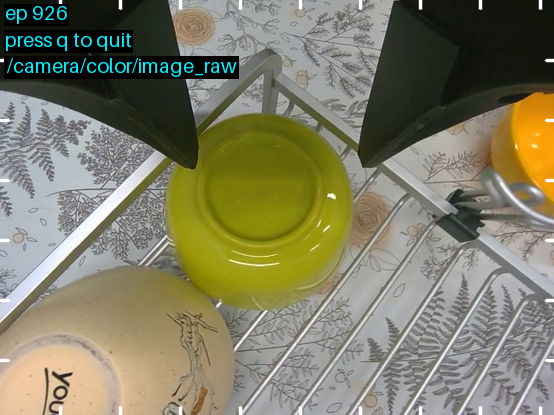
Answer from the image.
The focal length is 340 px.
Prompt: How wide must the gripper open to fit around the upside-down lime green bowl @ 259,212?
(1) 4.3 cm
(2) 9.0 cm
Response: 2

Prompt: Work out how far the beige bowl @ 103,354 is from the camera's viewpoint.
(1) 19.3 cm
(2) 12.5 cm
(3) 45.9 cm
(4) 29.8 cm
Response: 2

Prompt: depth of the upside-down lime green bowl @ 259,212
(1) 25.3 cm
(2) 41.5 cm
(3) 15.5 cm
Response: 3

